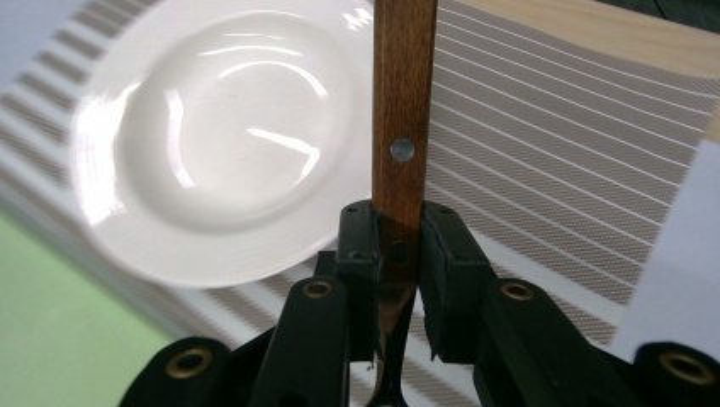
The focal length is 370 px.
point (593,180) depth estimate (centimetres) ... 21.0
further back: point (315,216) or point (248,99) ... point (248,99)
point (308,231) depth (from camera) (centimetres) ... 19.3
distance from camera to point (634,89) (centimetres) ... 22.4
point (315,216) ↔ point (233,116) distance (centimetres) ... 10.5
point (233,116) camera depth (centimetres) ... 25.0
